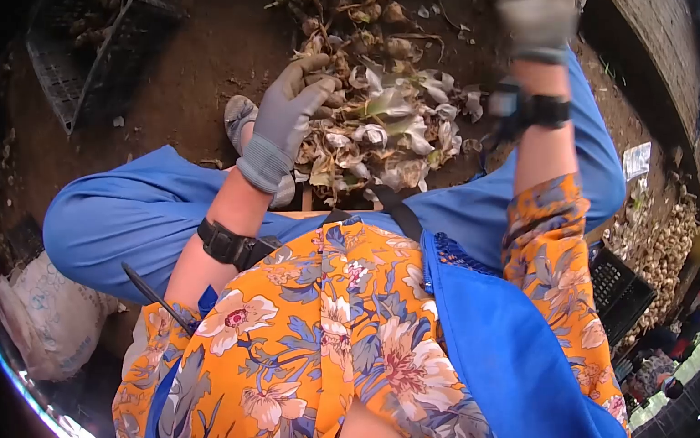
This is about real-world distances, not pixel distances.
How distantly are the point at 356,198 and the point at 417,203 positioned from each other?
232 mm

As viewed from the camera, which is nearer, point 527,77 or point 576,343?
point 576,343

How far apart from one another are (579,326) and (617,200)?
301 mm

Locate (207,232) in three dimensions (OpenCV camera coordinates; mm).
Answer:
(-158, 18, 280)

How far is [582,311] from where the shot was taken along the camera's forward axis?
0.16 metres

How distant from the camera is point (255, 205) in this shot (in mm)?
289

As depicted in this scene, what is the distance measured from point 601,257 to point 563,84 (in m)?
1.00

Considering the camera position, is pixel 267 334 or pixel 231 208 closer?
pixel 267 334

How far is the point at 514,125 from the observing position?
24.9 cm

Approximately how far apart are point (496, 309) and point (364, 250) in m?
0.11

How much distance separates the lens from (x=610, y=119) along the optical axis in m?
0.58

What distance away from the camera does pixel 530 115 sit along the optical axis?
0.787ft

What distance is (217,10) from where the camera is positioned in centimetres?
43.7

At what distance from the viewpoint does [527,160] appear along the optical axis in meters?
0.26

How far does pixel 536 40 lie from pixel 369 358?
34.7 cm

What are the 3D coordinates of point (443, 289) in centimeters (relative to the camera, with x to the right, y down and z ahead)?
(6.4, 5.1, 18.6)

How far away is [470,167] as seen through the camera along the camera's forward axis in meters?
0.63

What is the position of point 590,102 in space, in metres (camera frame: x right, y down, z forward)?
(0.409, -0.196, 0.317)

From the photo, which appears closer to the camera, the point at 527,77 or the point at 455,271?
the point at 455,271

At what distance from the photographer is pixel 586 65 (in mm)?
497

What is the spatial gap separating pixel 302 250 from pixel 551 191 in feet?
0.87
